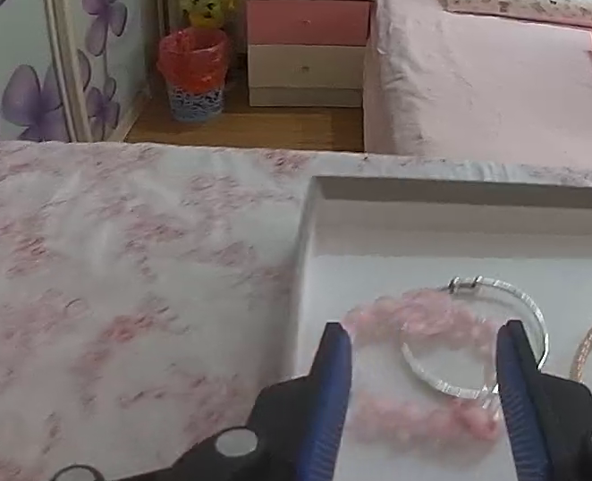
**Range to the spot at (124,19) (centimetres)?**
178.4 centimeters

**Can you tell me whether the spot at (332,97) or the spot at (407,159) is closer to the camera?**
the spot at (407,159)

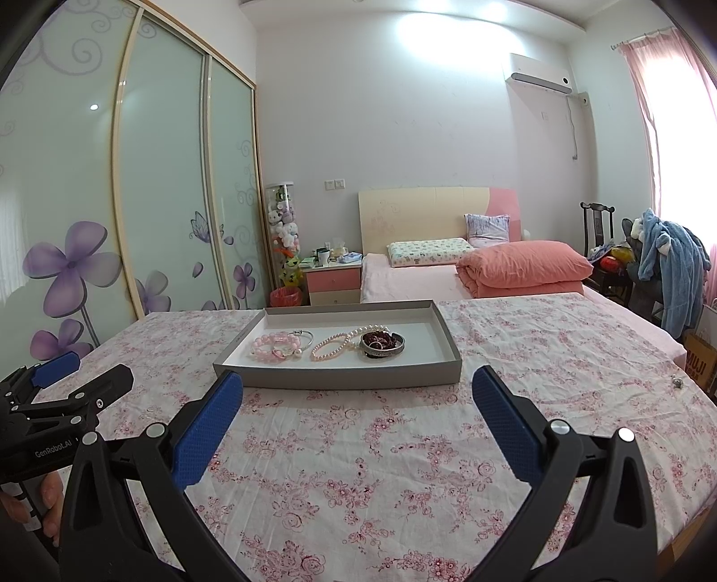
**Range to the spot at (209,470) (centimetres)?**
20.1 centimeters

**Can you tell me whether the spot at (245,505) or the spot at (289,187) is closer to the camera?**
the spot at (245,505)

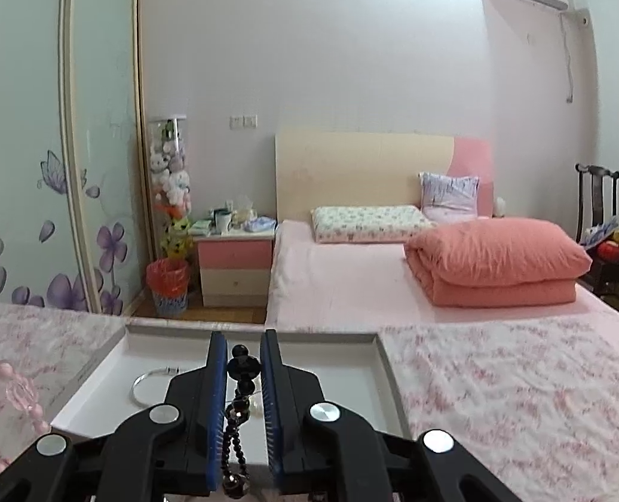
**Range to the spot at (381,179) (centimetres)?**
229.3 centimeters

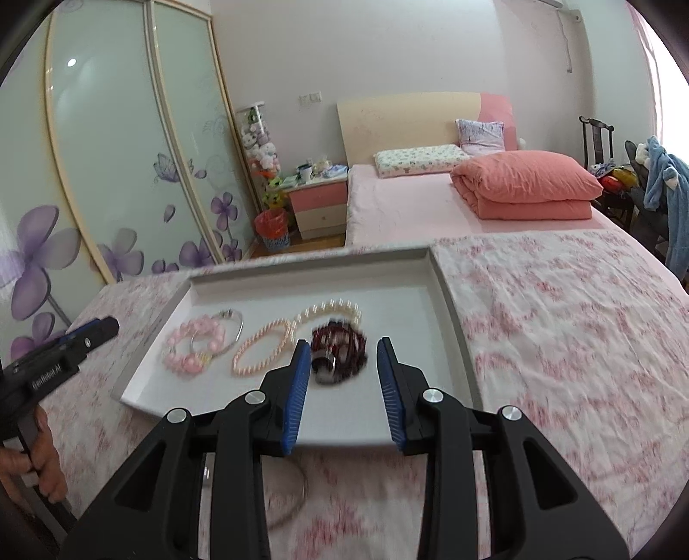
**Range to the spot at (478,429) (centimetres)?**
6.4 centimeters

